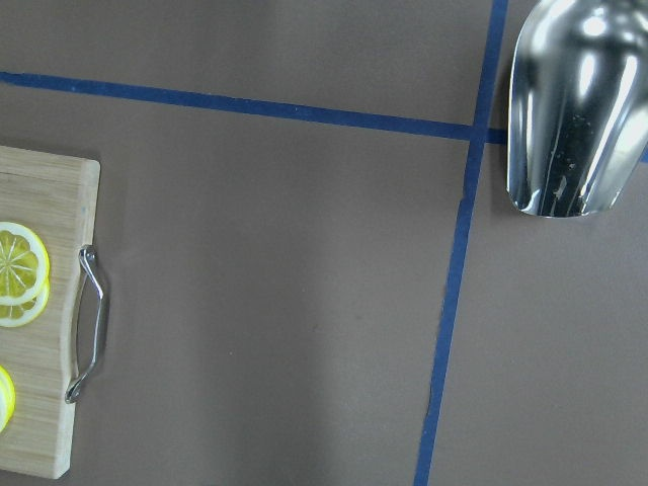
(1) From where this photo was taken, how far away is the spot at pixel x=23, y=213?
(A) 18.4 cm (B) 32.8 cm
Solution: B
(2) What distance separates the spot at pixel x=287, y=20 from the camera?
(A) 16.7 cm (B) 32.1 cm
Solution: B
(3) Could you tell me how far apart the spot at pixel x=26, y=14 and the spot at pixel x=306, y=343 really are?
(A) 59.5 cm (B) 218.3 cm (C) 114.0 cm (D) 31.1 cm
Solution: D
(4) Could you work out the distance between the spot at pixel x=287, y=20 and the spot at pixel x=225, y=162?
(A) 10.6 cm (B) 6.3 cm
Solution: A
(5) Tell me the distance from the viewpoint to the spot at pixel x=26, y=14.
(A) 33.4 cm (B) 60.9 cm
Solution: A
